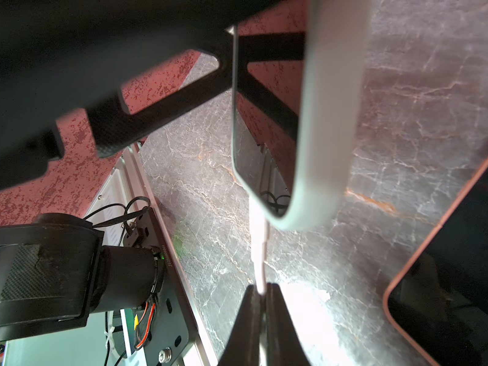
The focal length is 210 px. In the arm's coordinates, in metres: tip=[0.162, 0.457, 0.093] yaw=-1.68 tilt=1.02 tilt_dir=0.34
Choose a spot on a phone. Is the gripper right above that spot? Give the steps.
Phone: pixel (470, 301)
Spot straight below the gripper: (322, 289)
Gap right in the image: about 0.081 m
Gap up in the image: about -0.002 m
Image right, in the arm's axes = (cos(yaw), sin(yaw)) = (cos(-1.68), sin(-1.68)) = (-0.109, -0.994)
Image up, in the arm's axes = (-sin(yaw), cos(yaw)) = (0.994, -0.109)
Move = gap right * image right + gap up * image up = 0.081 * (-0.109, -0.994) + (-0.002) * (0.994, -0.109) = (-0.011, -0.080) m
New position = tip + move = (0.162, 0.457) + (-0.011, -0.080) = (0.151, 0.377) m
Length of the move = sqrt((-0.011)^2 + (-0.080)^2) = 0.081 m
Lined up (within 0.02 m)? 0.081 >= 0.02, so no
